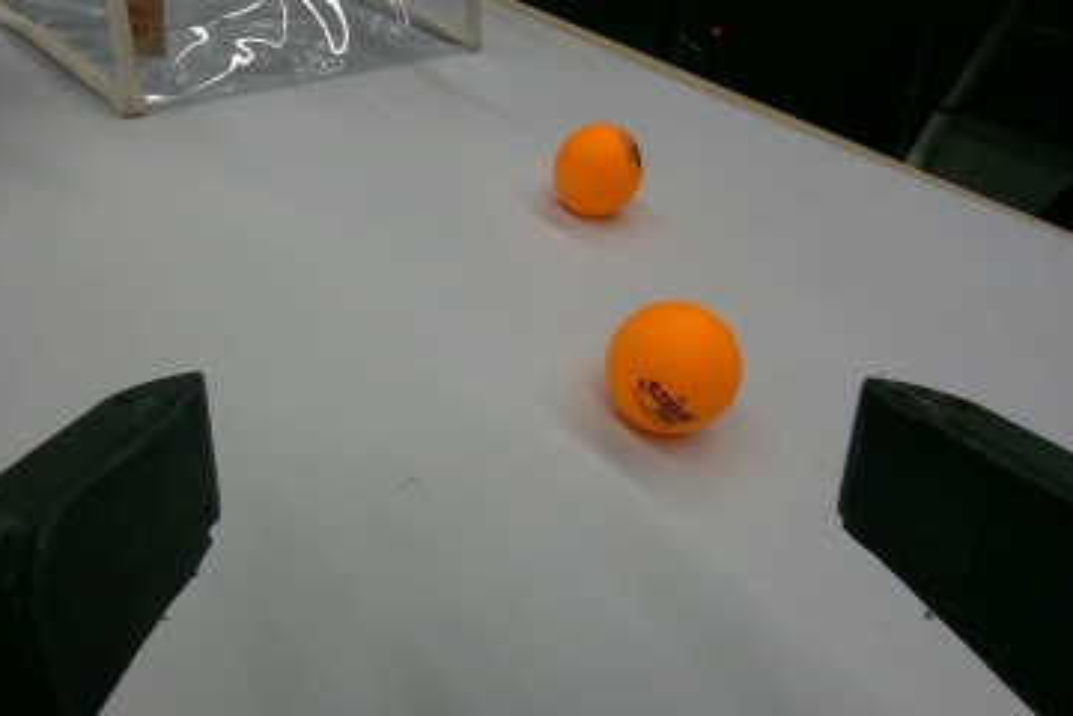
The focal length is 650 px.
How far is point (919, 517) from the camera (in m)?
0.079
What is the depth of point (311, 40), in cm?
42.8
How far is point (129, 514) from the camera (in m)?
0.066
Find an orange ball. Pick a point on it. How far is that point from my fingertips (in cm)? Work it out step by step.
Where the fingertips would meet: at (524, 394), depth ≈ 11.2 cm
Orange ball: at (672, 356), depth ≈ 18.1 cm
Ahead = object depth - fingertip depth = 18.1 - 11.2 = 6.9 cm
Right of the fingertips ≈ 4.7 cm
Down from the fingertips ≈ -0.7 cm
Straight-line distance = √(ahead² + right² + down²) = √(6.9² + 4.7² + (-0.7)²) = 8.4 cm
